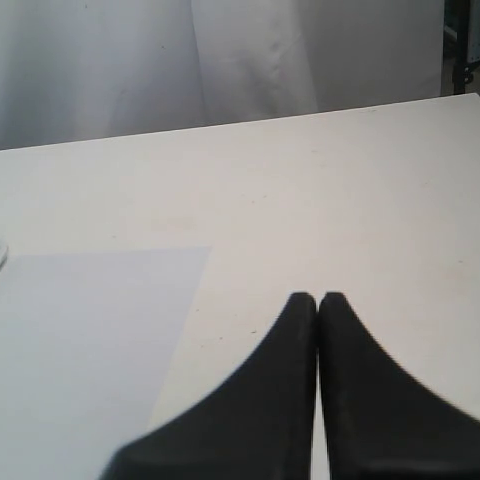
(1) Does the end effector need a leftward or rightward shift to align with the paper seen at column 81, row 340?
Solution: Left.
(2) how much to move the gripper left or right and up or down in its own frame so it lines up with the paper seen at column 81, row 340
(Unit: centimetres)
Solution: 16.5cm left / 13.4cm down.
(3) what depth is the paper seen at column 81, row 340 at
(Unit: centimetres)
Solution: 36.0cm.
